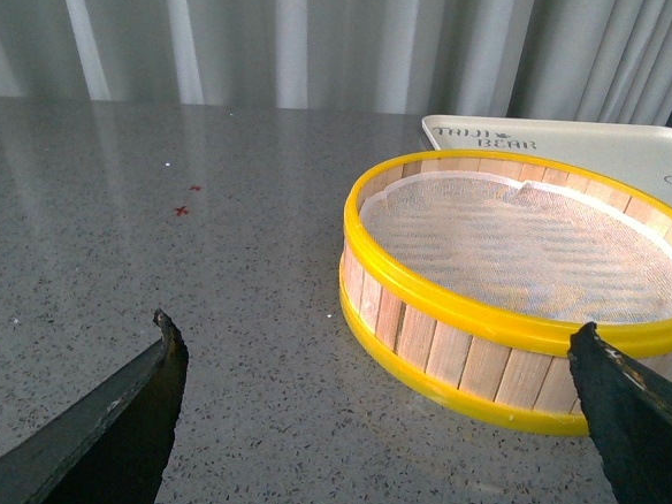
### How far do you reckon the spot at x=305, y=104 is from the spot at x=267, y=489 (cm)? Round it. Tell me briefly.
Straight-line distance, the spot at x=305, y=104 to the spot at x=267, y=489: 60 cm.

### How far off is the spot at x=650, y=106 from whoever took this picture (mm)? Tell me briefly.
In camera coordinates, the spot at x=650, y=106 has a depth of 699 mm.

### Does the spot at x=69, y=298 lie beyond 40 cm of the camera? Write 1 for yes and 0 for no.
0

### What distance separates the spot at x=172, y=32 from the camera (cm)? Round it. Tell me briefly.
Relative to the camera, the spot at x=172, y=32 sits at a depth of 64 cm.

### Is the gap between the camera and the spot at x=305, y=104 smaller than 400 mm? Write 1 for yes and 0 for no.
0

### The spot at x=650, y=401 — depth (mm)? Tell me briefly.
Looking through the camera, the spot at x=650, y=401 is about 78 mm away.

